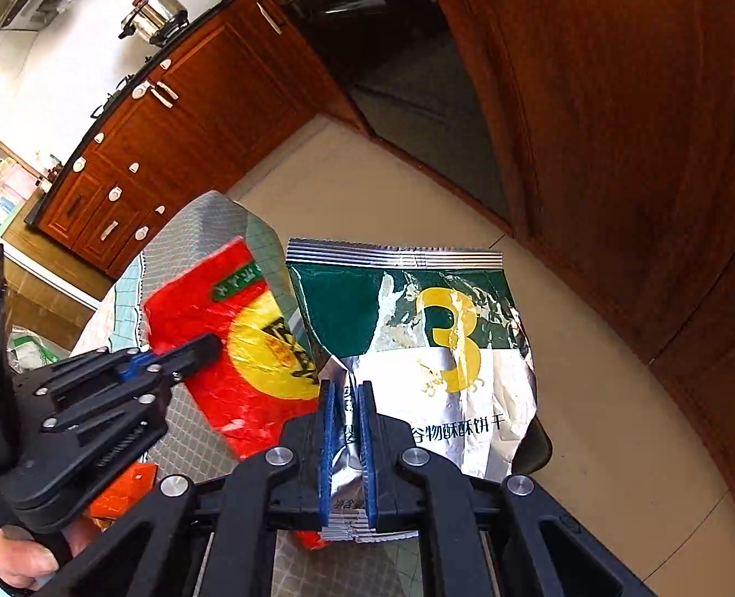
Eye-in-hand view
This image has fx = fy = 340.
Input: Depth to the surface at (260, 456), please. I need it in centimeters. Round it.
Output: 7 centimeters.
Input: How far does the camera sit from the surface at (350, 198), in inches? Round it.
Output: 42 inches.
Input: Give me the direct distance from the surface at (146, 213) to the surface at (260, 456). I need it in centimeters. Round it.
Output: 155 centimeters.
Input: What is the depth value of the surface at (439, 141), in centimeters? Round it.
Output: 63 centimeters.
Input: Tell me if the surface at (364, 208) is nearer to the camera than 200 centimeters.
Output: Yes.
